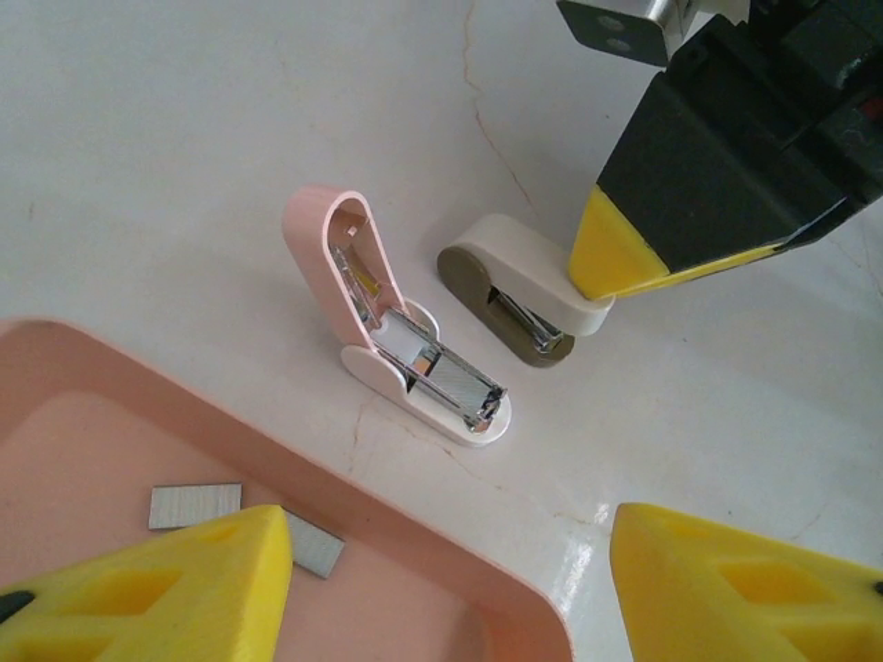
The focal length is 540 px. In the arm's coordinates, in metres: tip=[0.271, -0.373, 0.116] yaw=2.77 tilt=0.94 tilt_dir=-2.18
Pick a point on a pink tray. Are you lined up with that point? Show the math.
Pink tray: pixel (84, 440)
Where the gripper would land, going straight down: (363, 561)
Error right in the image ≈ -0.089 m
Error up in the image ≈ 0.034 m
Image right, in the arm's axes = (cos(yaw), sin(yaw)) = (cos(2.77), sin(2.77)) = (-0.932, 0.363)
Image up, in the arm's axes = (-sin(yaw), cos(yaw)) = (-0.363, -0.932)
Move = error right × image right + error up × image up = -0.089 × (-0.932, 0.363) + 0.034 × (-0.363, -0.932) = (0.071, -0.064) m
New position = tip + move = (0.271, -0.373) + (0.071, -0.064) = (0.342, -0.437) m
Distance to move = √(0.071² + (-0.064)²) = 0.096 m
Lined up (within 0.02 m)? 0.096 ≥ 0.02, so no
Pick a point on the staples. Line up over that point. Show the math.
Staples: pixel (195, 505)
Where the gripper would land, going straight down: (363, 561)
Error right in the image ≈ -0.055 m
Error up in the image ≈ 0.016 m
Image right, in the arm's axes = (cos(yaw), sin(yaw)) = (cos(2.77), sin(2.77)) = (-0.932, 0.363)
Image up, in the arm's axes = (-sin(yaw), cos(yaw)) = (-0.363, -0.932)
Move = error right × image right + error up × image up = -0.055 × (-0.932, 0.363) + 0.016 × (-0.363, -0.932) = (0.045, -0.035) m
New position = tip + move = (0.271, -0.373) + (0.045, -0.035) = (0.316, -0.408) m
Distance to move = √(0.045² + (-0.035)²) = 0.057 m
Already lined up (within 0.02 m)? 0.057 ≥ 0.02, so no
